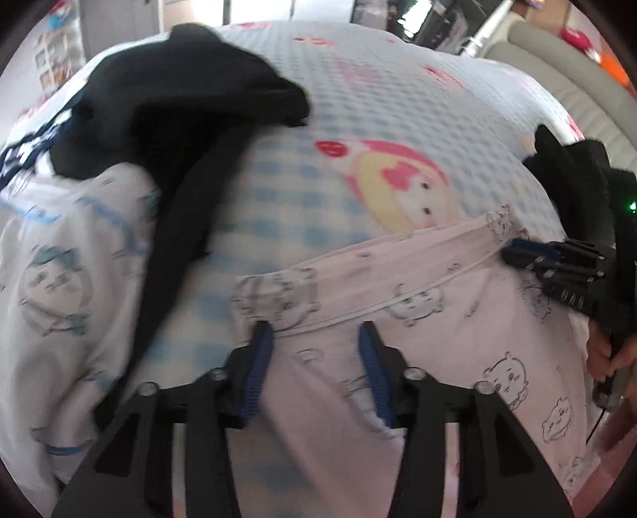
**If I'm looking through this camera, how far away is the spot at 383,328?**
It's about 121 millimetres away.

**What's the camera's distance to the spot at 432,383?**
70 millimetres.

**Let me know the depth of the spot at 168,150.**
127 millimetres or so.

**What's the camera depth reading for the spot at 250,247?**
Looks like 141 millimetres.

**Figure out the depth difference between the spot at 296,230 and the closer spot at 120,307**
That's about 70 millimetres.

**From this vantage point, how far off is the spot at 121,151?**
106 millimetres from the camera.

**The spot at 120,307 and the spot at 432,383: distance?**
The distance is about 128 millimetres.

